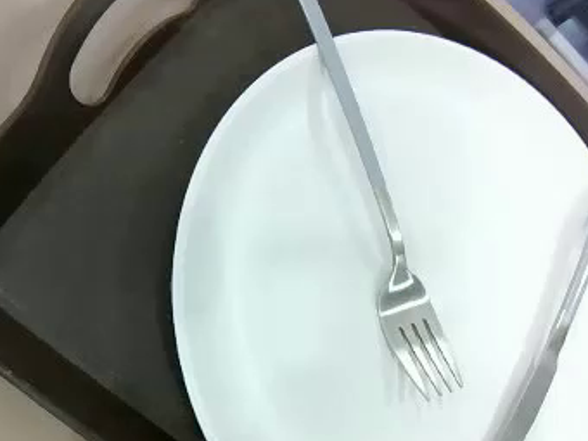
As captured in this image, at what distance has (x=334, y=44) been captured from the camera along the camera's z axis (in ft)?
0.91

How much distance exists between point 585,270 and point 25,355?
0.27m

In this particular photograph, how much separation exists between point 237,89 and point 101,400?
147 mm

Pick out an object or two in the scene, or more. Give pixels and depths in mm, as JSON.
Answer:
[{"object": "fork", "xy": [405, 301], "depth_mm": 272}, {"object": "knife", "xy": [530, 398], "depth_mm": 277}]

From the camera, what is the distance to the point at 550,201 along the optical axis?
0.31m

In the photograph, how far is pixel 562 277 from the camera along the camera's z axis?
307mm

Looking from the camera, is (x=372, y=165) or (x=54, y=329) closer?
(x=54, y=329)

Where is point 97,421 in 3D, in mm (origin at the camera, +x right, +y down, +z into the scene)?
(-70, 72, 210)

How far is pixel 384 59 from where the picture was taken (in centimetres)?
28.8

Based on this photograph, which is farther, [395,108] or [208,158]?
[395,108]

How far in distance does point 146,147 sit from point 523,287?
0.623 feet

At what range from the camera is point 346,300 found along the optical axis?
0.853ft

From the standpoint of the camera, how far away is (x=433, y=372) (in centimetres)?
26.8

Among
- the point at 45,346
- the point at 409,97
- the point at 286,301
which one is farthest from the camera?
the point at 409,97

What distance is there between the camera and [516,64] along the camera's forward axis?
33.0 centimetres

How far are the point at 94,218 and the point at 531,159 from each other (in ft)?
0.72

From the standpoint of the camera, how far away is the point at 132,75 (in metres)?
0.26

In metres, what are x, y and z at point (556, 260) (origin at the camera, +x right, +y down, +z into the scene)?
(0.137, 0.017, 0.307)
